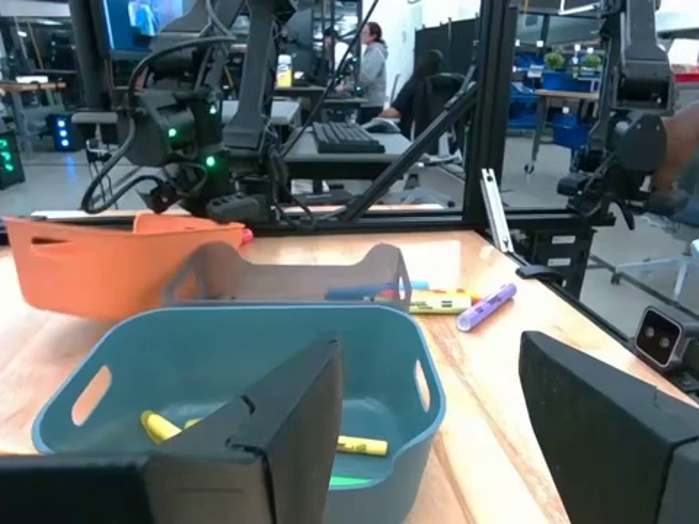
- Depth check: which is nearer the camera, the spot at pixel (166, 168) or the spot at pixel (471, 417)? Answer in a sentence.
- From the camera's viewpoint, the closer of the spot at pixel (166, 168) and the spot at pixel (471, 417) is the spot at pixel (471, 417).
- Depth check: which is nearer the camera, the spot at pixel (3, 191) or the spot at pixel (191, 278)? Answer in a sentence.
- From the camera's viewpoint, the closer of the spot at pixel (3, 191) and the spot at pixel (191, 278) is the spot at pixel (191, 278).
- Depth check: which is nearer the camera, the spot at pixel (217, 63) or the spot at pixel (45, 237)? Answer in a sentence.
- From the camera's viewpoint, the closer of the spot at pixel (217, 63) and the spot at pixel (45, 237) is the spot at pixel (45, 237).
- What's the depth of the spot at pixel (53, 229) in this frame? Answer in a sentence.
- The spot at pixel (53, 229) is at a depth of 16.6 in.
- Kindly provide the distance between the spot at pixel (471, 417) and the spot at pixel (53, 229). Answer in a sentence.
- distance from the spot at pixel (471, 417) to the spot at pixel (53, 229) is roughly 15.0 in
